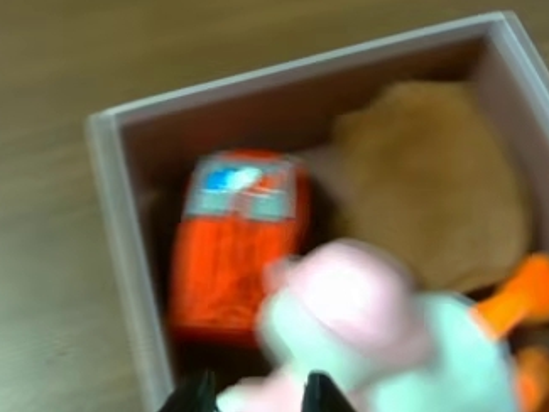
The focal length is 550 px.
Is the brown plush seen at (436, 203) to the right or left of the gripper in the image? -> right
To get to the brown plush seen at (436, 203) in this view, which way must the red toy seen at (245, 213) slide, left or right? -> right
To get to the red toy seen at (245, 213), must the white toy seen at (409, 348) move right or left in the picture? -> left
